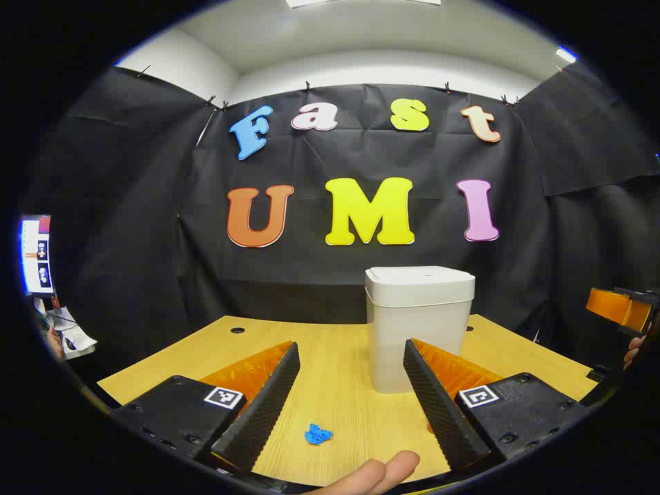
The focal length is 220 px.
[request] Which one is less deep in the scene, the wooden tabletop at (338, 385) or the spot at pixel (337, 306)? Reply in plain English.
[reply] The nearer to the camera, of the wooden tabletop at (338, 385) and the spot at pixel (337, 306), is the wooden tabletop at (338, 385).
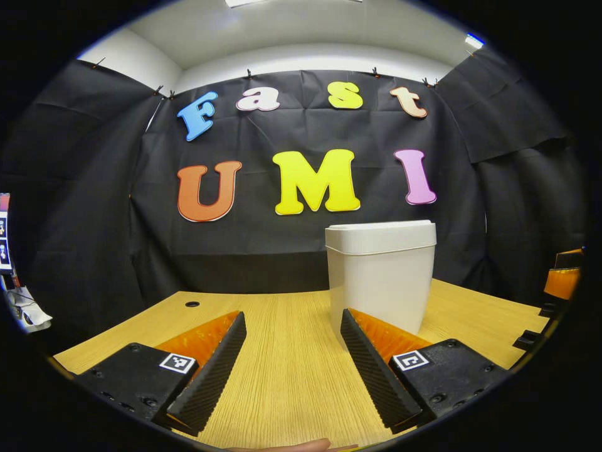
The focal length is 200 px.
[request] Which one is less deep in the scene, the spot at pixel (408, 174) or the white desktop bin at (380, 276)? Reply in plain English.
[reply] The nearer to the camera, of the spot at pixel (408, 174) and the white desktop bin at (380, 276), is the white desktop bin at (380, 276).
